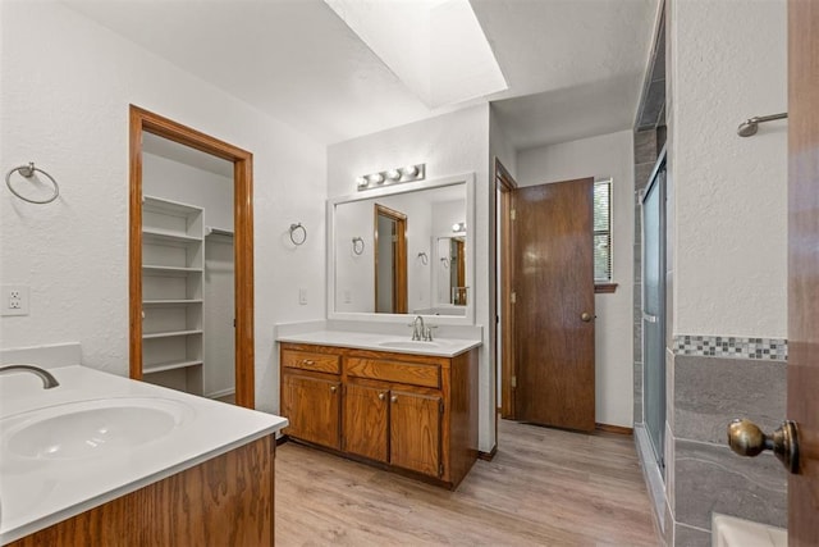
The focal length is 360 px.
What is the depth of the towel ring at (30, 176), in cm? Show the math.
Opposite edges: (5, 184), (59, 184)
True size ~ 22.1 cm
Apparent size = 59 - 5 = 54 px
Distance from the camera = focal length * true size / apparent size = 360 * 22.1 / 54 = 147.3 cm
